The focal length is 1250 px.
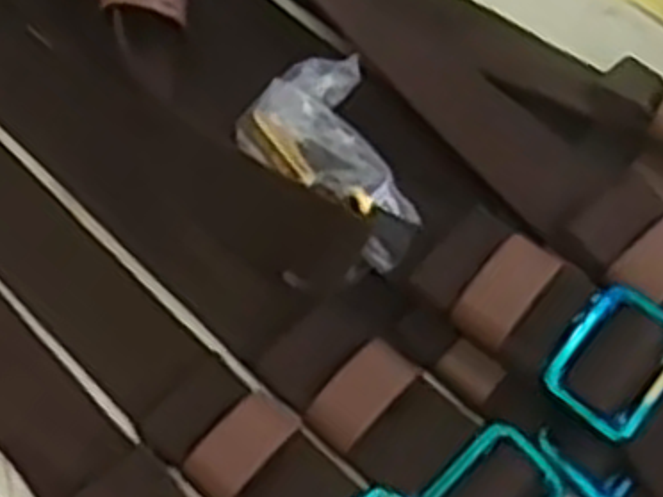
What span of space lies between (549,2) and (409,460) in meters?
0.191

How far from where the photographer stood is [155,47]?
42.1cm

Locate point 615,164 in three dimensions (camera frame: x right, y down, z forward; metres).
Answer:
(0.095, -0.029, 0.435)

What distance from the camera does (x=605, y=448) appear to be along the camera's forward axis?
0.392 metres

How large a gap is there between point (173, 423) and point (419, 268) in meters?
0.092

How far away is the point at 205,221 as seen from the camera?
0.413 m

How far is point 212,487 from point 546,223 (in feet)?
0.448

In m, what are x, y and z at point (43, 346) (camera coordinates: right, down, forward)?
(-0.093, 0.032, 0.402)

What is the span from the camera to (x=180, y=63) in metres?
0.423

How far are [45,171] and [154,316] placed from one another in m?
0.066

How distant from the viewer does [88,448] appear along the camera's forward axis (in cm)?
38.5

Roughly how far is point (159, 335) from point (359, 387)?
0.212 feet

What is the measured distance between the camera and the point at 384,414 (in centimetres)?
39.6

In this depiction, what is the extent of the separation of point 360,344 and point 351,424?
1.05 inches

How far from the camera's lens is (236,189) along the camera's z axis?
0.415 m

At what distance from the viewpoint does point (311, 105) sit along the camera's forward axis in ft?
1.351

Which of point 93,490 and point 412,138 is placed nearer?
point 93,490

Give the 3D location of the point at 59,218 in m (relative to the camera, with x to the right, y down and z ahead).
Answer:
(-0.092, -0.010, 0.416)

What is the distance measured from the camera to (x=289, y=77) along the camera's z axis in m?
0.416
